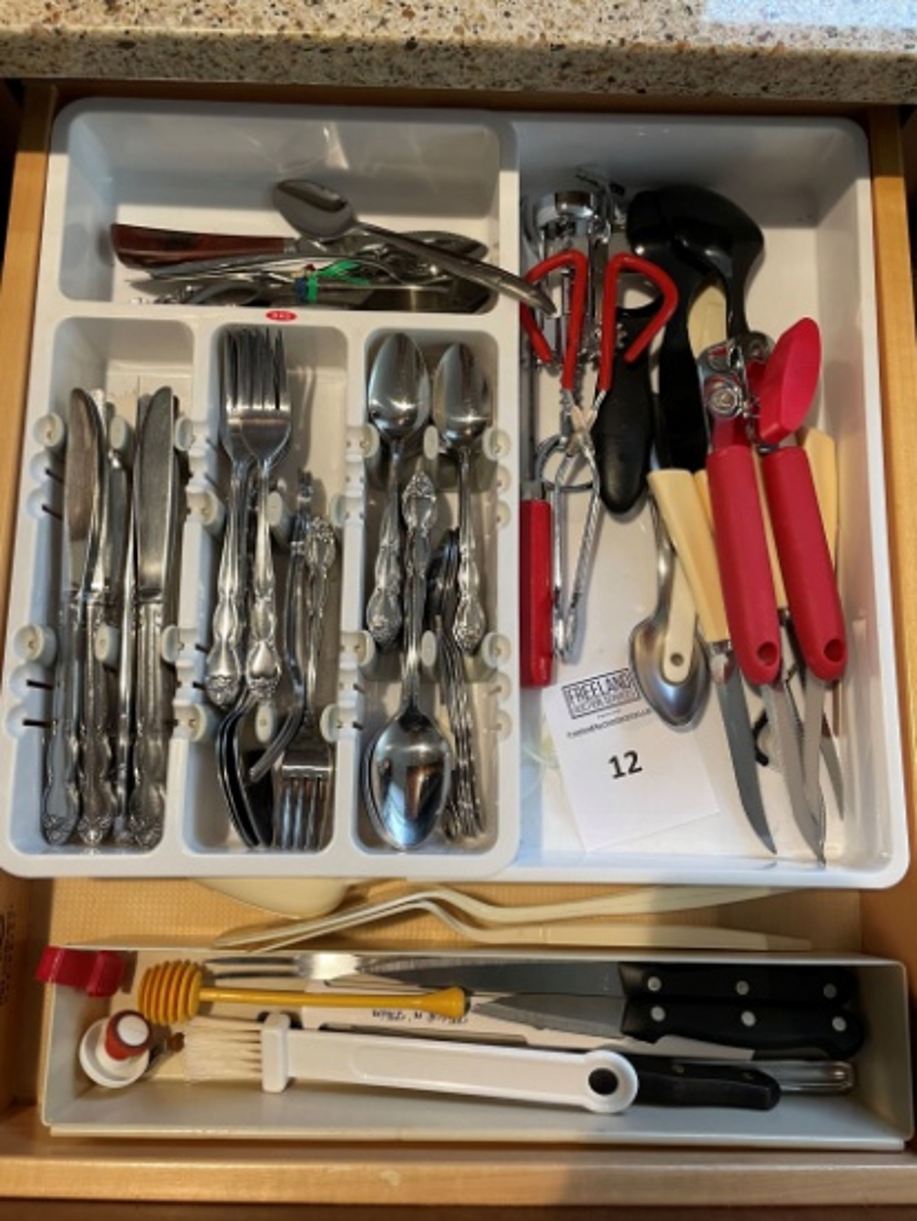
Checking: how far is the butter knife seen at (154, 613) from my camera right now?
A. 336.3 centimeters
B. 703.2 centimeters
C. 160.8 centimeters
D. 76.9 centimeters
D

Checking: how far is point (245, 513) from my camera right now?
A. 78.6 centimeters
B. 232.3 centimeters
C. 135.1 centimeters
A

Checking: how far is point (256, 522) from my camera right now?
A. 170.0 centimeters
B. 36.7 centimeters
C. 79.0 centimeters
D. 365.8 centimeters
C

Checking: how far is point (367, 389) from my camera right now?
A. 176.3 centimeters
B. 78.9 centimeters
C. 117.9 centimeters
B

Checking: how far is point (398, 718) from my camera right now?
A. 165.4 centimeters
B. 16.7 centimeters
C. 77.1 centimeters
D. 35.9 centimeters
C

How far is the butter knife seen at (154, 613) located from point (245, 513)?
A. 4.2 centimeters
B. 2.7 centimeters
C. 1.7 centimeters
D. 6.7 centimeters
D

